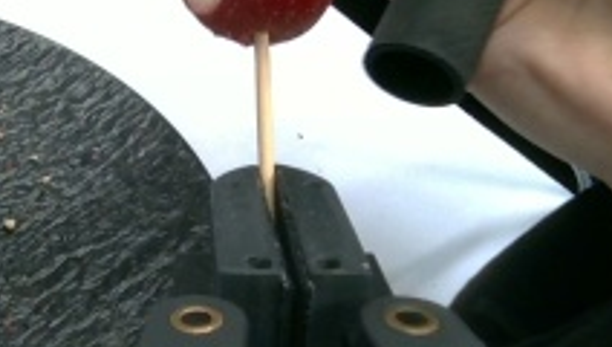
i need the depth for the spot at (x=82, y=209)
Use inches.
~8.1 inches.

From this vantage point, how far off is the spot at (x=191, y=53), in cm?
~35.4 centimeters.

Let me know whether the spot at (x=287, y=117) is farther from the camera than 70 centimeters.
No.

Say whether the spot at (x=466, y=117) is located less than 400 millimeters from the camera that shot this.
No.

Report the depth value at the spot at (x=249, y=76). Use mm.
~367 millimeters.

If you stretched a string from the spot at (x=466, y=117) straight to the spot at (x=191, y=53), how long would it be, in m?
~0.220 meters.

